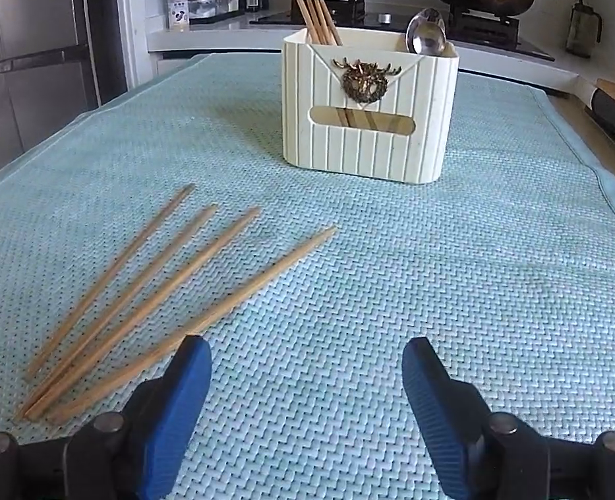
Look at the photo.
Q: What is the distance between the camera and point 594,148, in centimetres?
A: It's roughly 48.5cm from the lens.
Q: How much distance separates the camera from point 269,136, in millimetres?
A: Point 269,136 sits about 464mm away.
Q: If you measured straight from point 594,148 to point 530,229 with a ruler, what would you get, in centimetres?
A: Around 31.4cm.
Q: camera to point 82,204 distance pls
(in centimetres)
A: Roughly 34.9cm.
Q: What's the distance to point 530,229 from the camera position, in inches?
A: It's roughly 12.7in from the lens.
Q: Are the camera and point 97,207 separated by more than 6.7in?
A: yes
